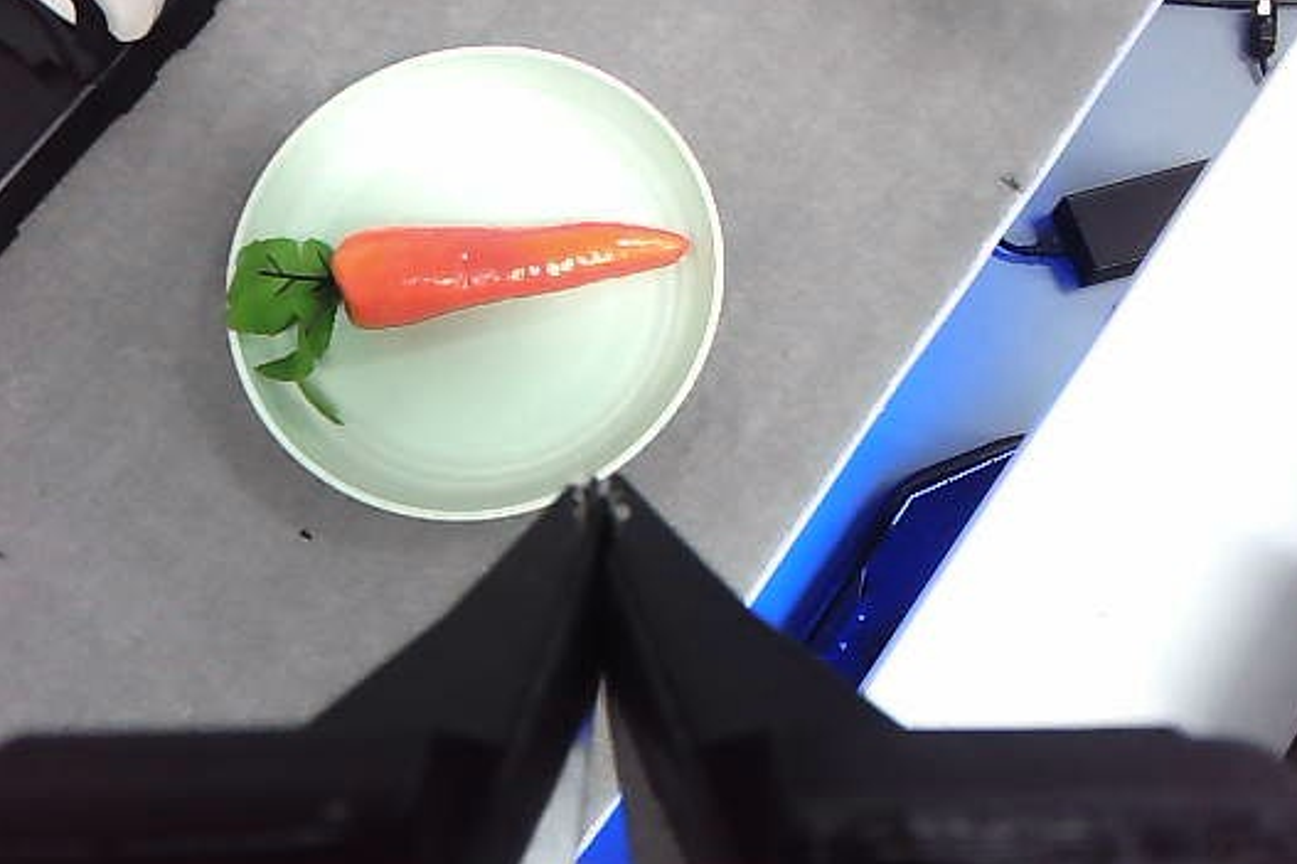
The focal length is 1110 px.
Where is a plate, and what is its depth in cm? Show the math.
Position in the image: (478, 409)
Opposite edges: (477, 48), (477, 518)
Apparent size = 518 - 48 = 470 px
True size ≈ 20.1 cm
Distance = focal length · true size / apparent size = 1110 · 20.1 / 470 = 47.5 cm
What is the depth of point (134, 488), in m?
0.453
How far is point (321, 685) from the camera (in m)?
0.422
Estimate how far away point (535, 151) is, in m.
0.478
